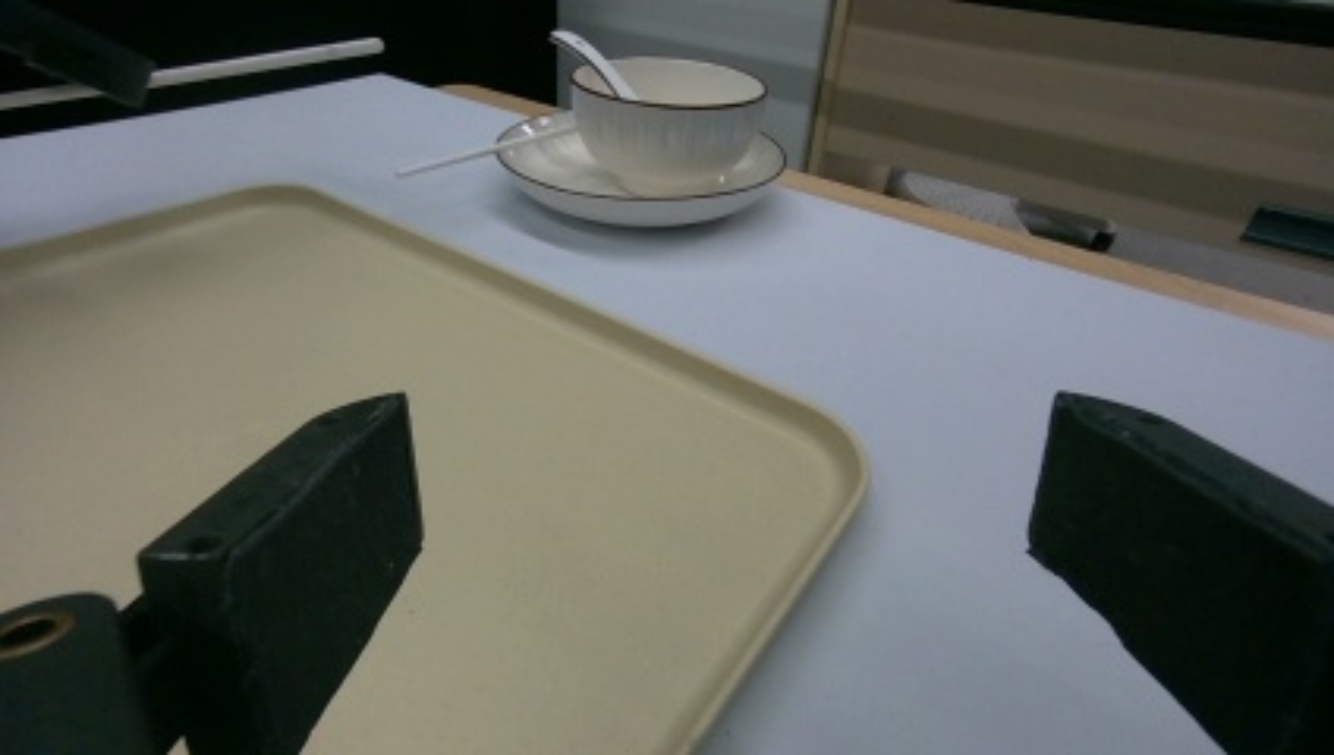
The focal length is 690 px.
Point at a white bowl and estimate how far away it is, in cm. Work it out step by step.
Position in the image: (668, 139)
Edges: (580, 124), (756, 124)
Span in the image = 756 − 580 = 176 px
True span ≈ 9.9 cm
Depth = focal length × true span / span in the image = 690 × 9.9 / 176 = 38.8 cm
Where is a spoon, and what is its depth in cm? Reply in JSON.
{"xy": [571, 42], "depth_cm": 42.1}
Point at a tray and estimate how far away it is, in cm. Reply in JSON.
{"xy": [640, 489], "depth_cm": 22.8}
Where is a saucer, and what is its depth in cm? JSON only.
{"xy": [646, 209], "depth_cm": 36.3}
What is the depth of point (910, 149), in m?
1.379
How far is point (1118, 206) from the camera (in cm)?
121.8
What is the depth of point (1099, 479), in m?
0.085
